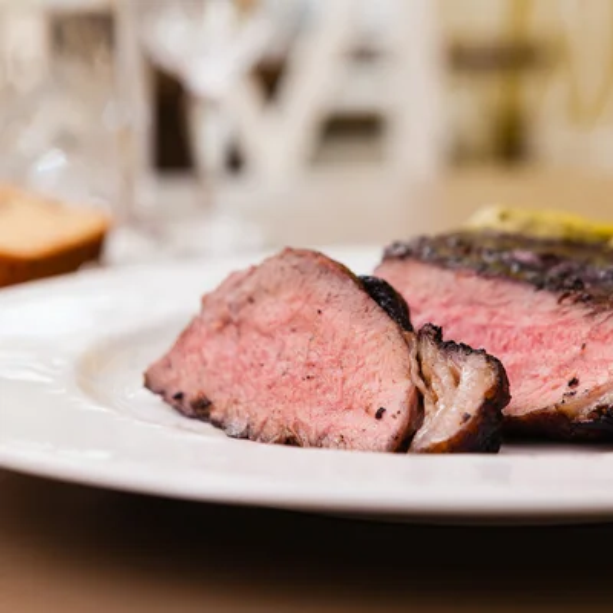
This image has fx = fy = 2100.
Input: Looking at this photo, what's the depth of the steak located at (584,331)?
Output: About 65.6 centimeters.
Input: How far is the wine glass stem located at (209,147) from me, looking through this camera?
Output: About 120.8 centimeters.
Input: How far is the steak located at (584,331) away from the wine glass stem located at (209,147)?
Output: About 59.1 centimeters.
